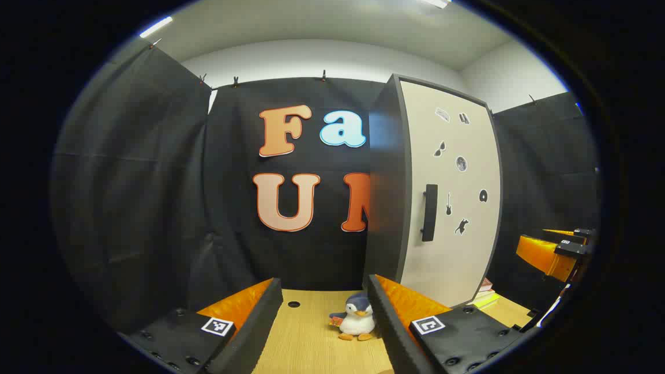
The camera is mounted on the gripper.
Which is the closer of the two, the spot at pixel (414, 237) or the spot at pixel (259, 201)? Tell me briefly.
The spot at pixel (414, 237), I think.
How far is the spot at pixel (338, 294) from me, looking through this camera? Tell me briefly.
Close to 759 mm.
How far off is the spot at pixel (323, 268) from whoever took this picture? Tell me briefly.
Looks like 835 mm.
